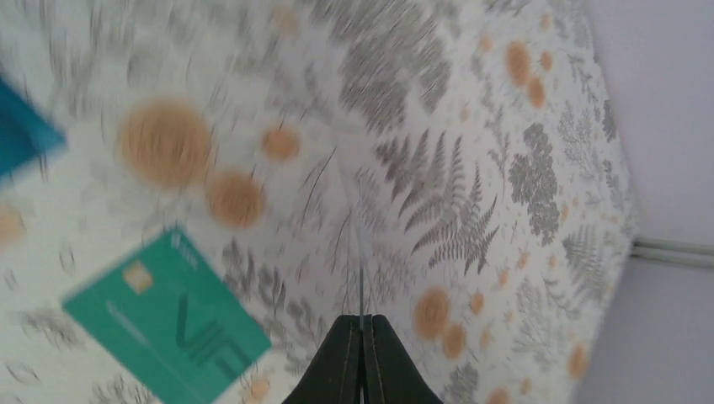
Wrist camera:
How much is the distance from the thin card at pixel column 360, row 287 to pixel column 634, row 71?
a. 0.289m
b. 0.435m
b.
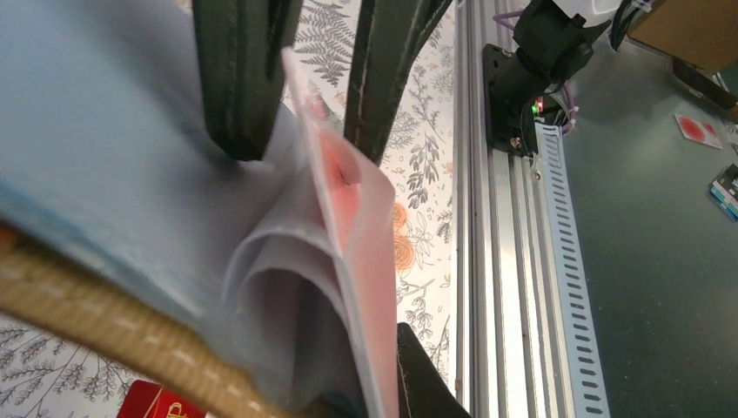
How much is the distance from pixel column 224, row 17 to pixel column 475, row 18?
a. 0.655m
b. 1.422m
a.
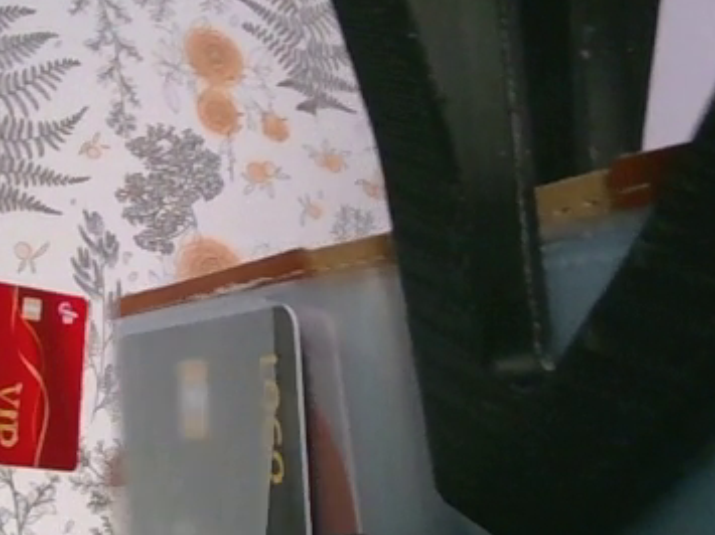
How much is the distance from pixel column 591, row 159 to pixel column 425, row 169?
0.017m
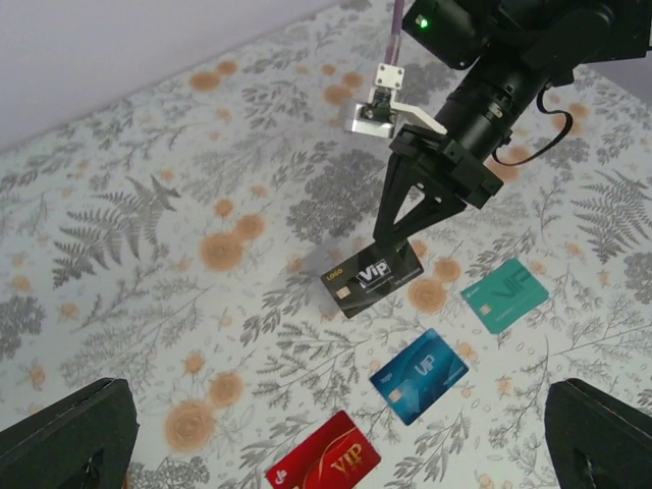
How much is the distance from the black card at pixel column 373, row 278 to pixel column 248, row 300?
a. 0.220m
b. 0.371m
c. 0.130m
c.
